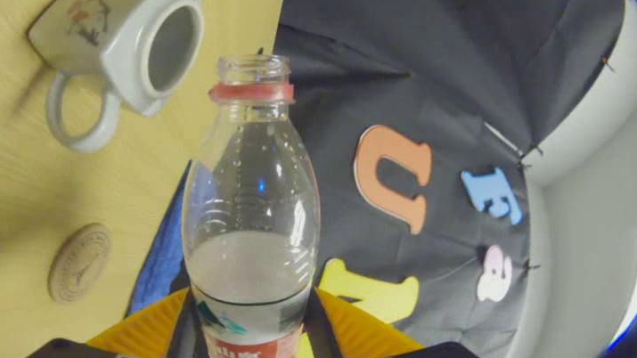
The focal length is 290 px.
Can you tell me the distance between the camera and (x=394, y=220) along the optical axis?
747mm

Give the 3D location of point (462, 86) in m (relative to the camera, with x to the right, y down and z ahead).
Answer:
(0.448, -0.306, 0.767)

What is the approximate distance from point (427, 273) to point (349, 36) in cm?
74.9

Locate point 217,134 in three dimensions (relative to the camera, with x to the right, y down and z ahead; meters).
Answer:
(-0.034, -0.018, 0.095)

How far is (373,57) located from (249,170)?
73.7 cm

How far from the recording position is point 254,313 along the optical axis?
10.2 cm

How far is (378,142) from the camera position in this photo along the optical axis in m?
0.705

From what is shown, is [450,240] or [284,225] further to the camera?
[450,240]

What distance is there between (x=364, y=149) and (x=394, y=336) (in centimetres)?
63.6

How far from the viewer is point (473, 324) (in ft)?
2.414

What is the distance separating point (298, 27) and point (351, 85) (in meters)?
0.231

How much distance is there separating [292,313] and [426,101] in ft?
2.468

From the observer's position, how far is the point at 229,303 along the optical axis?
0.099 metres

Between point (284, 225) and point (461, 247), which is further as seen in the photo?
point (461, 247)

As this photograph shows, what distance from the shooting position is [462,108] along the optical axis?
758 mm

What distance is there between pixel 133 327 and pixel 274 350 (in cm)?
6.8

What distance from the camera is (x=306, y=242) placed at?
0.343 ft

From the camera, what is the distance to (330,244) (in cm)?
69.2

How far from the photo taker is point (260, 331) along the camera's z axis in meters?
0.106

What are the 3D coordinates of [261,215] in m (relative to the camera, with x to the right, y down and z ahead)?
(-0.018, 0.013, 0.094)
